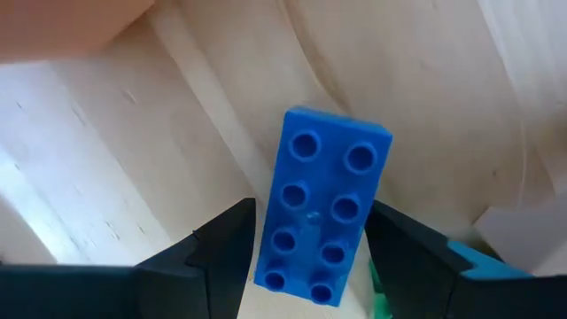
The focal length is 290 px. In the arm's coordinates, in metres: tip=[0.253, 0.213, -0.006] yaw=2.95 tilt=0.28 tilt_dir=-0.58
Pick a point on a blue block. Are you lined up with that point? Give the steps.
Blue block: at (323, 206)
Going straight down, the gripper lands at: (312, 212)
Gap right in the picture ≈ 0.006 m
Gap up in the picture ≈ 0.011 m
Picture right, in the arm's axes = (cos(yaw), sin(yaw)) = (cos(2.95), sin(2.95)) = (-0.982, 0.190)
Picture up, in the arm's axes = (-sin(yaw), cos(yaw)) = (-0.190, -0.982)
Move = gap right × picture right + gap up × picture up = 0.006 × (-0.982, 0.190) + 0.011 × (-0.190, -0.982) = (-0.008, -0.010) m
New position = tip + move = (0.253, 0.213) + (-0.008, -0.010) = (0.245, 0.203) m
Distance to move = √((-0.008)² + (-0.010)²) = 0.013 m
Lined up (within 0.02 m)? 0.013 < 0.02, so yes
